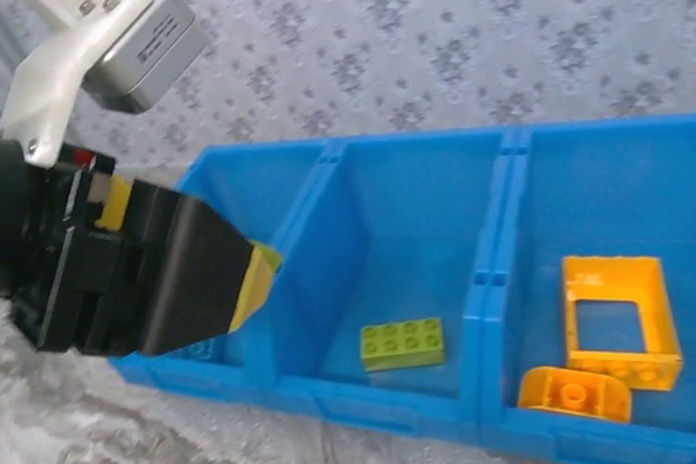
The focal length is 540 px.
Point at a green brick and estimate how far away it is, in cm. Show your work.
Position in the image: (407, 343)
Endpoints: (362, 348), (442, 340)
Size in pixels = sqrt((442 - 362)^2 + (348 - 340)^2) = 80 px
Actual size: about 6.2 cm
Distance = focal length * actual size / size in pixels = 540 * 6.2 / 80 = 41.9 cm
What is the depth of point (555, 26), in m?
0.502
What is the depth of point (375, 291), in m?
0.493
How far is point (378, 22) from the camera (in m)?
0.560
